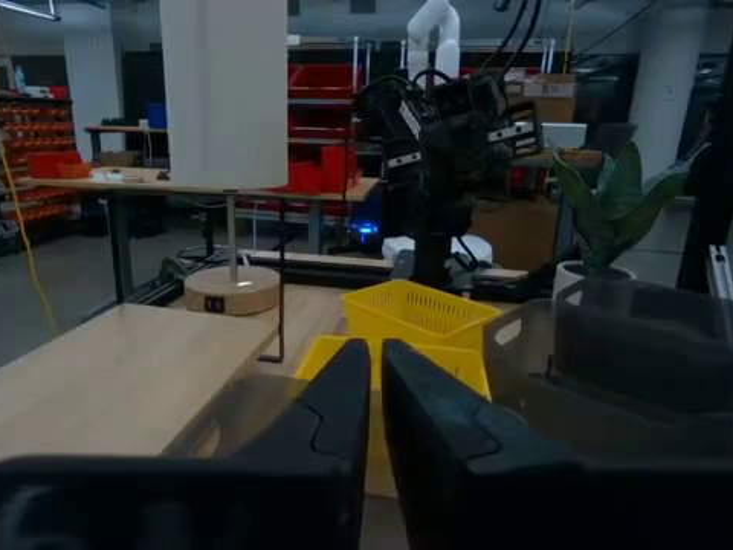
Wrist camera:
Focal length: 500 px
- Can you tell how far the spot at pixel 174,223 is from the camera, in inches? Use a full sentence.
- The spot at pixel 174,223 has a depth from the camera of 162.4 in.
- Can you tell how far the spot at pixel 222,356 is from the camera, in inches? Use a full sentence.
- The spot at pixel 222,356 has a depth from the camera of 18.1 in.
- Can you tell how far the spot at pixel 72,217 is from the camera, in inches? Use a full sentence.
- The spot at pixel 72,217 has a depth from the camera of 155.2 in.
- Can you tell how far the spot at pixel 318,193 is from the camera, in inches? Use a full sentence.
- The spot at pixel 318,193 has a depth from the camera of 78.6 in.
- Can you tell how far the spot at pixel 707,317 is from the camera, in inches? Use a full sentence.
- The spot at pixel 707,317 has a depth from the camera of 19.7 in.
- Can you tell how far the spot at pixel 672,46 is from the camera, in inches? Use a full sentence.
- The spot at pixel 672,46 has a depth from the camera of 157.3 in.
